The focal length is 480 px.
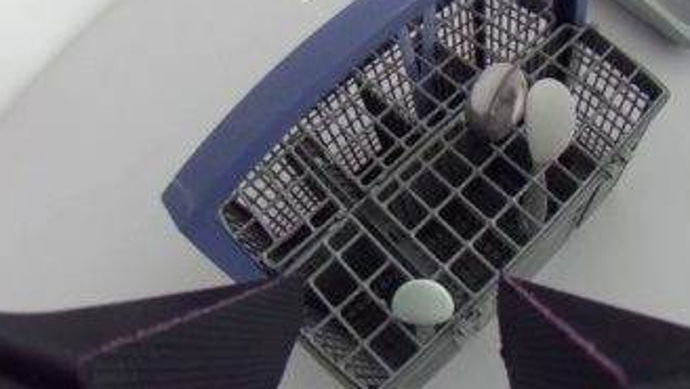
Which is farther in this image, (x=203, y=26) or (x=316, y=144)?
(x=203, y=26)

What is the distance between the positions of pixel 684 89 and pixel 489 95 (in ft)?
0.826

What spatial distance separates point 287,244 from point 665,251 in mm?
255

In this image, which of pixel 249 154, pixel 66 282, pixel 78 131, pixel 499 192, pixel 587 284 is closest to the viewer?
pixel 249 154

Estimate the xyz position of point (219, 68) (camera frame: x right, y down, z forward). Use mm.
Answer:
(-129, -124, 460)

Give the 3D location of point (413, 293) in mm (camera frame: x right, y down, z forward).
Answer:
(25, 37, 175)

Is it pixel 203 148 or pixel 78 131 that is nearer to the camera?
pixel 203 148

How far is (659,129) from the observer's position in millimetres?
313

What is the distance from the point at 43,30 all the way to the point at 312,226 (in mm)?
569

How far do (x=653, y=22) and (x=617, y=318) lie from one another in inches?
15.38

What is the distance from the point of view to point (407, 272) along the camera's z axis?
20.5 cm

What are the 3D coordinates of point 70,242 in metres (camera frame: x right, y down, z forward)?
(-0.282, 0.052, 0.428)

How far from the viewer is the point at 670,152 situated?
30.3 centimetres

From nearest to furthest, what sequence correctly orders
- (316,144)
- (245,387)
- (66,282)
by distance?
(245,387) → (316,144) → (66,282)

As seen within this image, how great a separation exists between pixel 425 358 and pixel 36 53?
25.81 inches

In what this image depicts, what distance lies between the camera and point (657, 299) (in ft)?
0.881

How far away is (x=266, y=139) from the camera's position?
0.140 m

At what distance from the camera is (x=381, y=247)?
0.695 feet

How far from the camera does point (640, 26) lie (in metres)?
0.353

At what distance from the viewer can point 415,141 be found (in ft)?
0.765

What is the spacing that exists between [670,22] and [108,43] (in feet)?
2.052

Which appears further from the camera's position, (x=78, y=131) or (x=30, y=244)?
(x=78, y=131)

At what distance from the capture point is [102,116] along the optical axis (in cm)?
48.6
